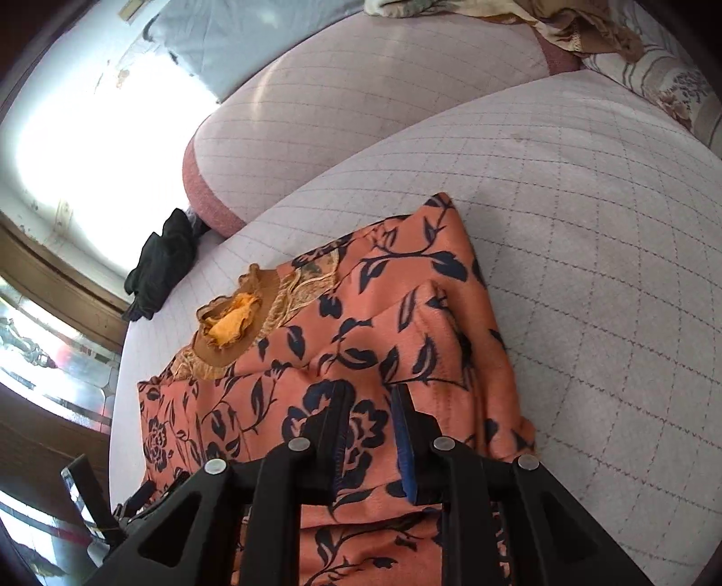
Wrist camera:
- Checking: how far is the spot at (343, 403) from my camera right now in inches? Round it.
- I'd estimate 4 inches.
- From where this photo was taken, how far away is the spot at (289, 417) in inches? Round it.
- Around 7 inches.
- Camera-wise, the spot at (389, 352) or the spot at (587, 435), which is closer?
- The spot at (587, 435) is closer.
